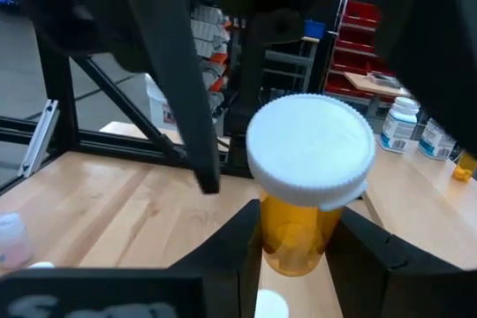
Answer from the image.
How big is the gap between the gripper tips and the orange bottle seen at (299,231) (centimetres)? approximately 3.5 cm
